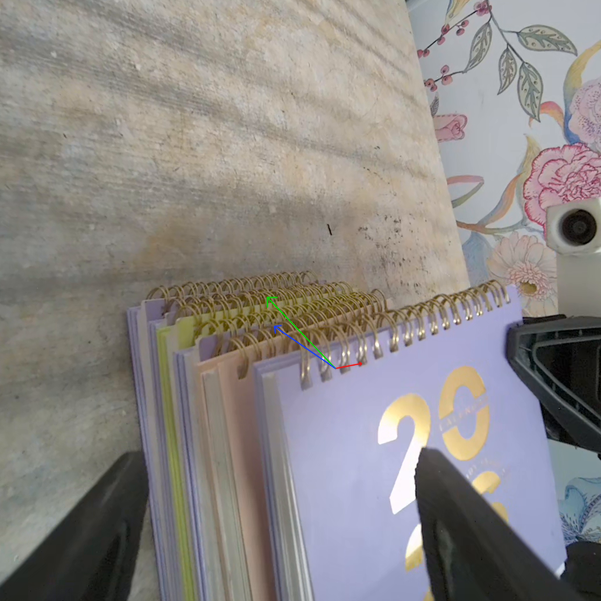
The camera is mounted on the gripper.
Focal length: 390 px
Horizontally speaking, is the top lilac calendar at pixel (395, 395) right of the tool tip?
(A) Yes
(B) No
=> A
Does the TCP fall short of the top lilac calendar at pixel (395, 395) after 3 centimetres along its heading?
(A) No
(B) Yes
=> B
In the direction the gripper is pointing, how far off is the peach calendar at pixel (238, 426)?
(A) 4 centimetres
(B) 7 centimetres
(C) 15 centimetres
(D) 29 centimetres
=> A
